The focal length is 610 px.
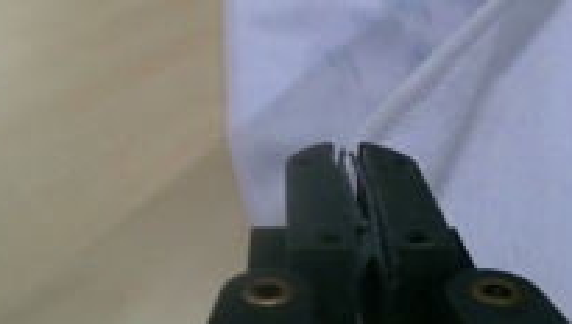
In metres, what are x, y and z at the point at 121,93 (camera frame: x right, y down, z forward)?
(-0.070, -0.029, 0.258)

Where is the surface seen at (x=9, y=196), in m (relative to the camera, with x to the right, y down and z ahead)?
(-0.097, 0.012, 0.213)

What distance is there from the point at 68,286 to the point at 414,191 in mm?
142

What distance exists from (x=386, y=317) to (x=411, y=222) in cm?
1.3

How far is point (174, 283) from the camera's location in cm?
20.5

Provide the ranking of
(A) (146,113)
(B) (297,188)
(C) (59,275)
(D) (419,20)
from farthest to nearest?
(D) (419,20)
(A) (146,113)
(C) (59,275)
(B) (297,188)

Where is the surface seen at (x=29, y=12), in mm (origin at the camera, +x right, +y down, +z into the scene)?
(-120, -70, 282)

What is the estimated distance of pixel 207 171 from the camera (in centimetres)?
24.0

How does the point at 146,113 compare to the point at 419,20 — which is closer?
the point at 146,113

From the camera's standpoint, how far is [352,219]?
86 millimetres

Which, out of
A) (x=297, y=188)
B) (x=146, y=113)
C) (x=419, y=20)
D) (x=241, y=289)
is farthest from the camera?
(x=419, y=20)

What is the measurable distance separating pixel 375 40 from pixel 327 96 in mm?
53

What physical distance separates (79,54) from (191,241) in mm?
109

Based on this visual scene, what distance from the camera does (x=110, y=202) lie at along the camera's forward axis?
22.1 cm

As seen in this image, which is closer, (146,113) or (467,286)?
(467,286)

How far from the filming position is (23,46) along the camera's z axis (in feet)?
0.87

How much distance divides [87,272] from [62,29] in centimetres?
13.0

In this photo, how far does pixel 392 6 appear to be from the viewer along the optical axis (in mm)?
333

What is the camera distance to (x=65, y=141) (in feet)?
0.77

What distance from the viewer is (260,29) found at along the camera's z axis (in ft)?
1.00

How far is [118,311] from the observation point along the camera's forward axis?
19.4 cm

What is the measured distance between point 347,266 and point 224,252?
14.3cm

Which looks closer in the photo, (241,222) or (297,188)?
(297,188)
